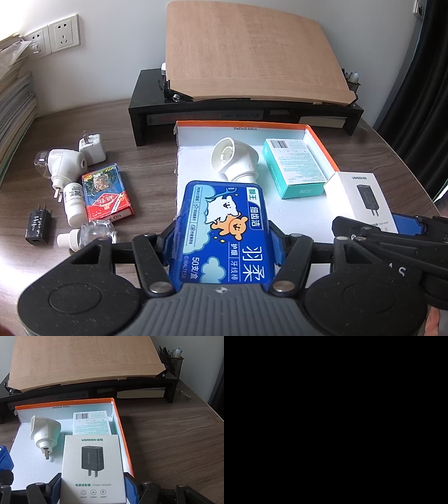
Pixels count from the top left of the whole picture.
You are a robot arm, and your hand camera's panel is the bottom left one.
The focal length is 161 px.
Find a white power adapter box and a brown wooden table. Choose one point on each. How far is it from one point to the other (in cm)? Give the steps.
White power adapter box: pixel (93, 470), depth ≈ 13.0 cm
Brown wooden table: pixel (187, 442), depth ≈ 29.8 cm
Difference across the image ≈ 20.3 cm
Depth difference = 29.8 - 13.0 = 16.8 cm
Distance = √(difference across the image² + depth difference²) = √(20.3² + 16.8²) = 26.4 cm
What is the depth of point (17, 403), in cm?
40.1
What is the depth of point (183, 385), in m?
0.482
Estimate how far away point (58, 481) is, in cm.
11.7
